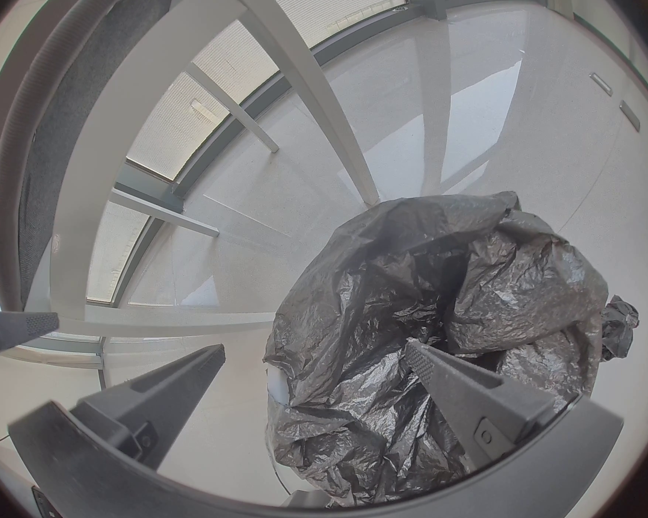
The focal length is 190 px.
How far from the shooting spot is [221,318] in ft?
0.899

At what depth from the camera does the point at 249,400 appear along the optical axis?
1.319 ft

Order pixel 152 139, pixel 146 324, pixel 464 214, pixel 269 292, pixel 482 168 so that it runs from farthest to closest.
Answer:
pixel 152 139, pixel 269 292, pixel 482 168, pixel 146 324, pixel 464 214

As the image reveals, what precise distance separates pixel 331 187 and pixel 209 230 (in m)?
0.400

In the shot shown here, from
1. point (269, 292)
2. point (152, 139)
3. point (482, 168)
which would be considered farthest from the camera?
point (152, 139)

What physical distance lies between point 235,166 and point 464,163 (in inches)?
27.29

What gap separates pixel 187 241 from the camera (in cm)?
65.4

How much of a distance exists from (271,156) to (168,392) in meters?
0.617

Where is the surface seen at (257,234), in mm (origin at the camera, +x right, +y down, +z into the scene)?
(-178, -65, 489)

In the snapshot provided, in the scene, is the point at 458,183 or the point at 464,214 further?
the point at 458,183

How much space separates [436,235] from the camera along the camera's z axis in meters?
0.097

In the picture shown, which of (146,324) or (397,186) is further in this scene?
(397,186)

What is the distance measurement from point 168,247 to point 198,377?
0.949m

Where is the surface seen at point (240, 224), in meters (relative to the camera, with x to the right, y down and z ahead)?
(-0.244, -0.102, 0.526)

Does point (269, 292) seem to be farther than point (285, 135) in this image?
No

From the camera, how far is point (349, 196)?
1.301 ft

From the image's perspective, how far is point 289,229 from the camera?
44.6cm

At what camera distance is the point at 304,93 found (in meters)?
0.148

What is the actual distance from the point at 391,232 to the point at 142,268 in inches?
54.43

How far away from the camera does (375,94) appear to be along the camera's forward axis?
419mm

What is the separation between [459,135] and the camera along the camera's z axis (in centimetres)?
31.2

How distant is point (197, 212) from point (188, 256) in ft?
0.597

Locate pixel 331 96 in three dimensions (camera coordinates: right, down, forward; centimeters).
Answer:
(1.0, -16.4, 15.6)
